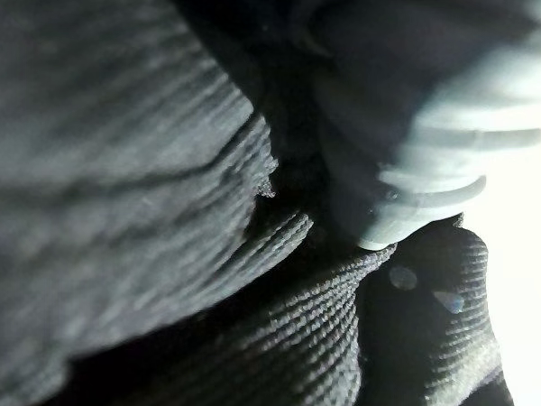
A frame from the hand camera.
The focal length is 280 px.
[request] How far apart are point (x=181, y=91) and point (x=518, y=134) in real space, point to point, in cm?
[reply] 7.7 centimetres
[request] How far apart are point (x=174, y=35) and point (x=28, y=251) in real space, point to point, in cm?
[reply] 7.6 centimetres
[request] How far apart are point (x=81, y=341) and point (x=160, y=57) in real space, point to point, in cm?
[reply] 7.4 centimetres
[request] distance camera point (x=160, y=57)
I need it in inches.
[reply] 2.6 inches
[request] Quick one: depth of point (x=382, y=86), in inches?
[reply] 2.7 inches
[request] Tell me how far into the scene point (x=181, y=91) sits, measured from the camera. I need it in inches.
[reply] 2.7 inches
